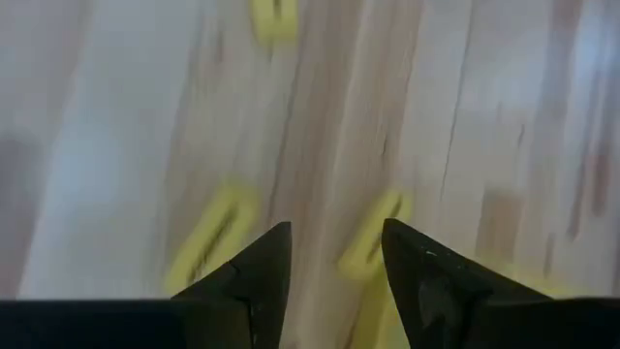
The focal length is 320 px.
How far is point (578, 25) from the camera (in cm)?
28.9
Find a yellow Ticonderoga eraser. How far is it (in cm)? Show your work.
Position in the image: (281, 25)
Endpoints: (253, 22), (296, 22)
Size in pixels = 296 - 253 = 43 px
Physical size: about 2.5 cm
Distance from the camera = focal length * physical size / size in pixels = 320 * 2.5 / 43 = 18.6 cm
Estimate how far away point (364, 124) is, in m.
0.195
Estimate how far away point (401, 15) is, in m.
0.206
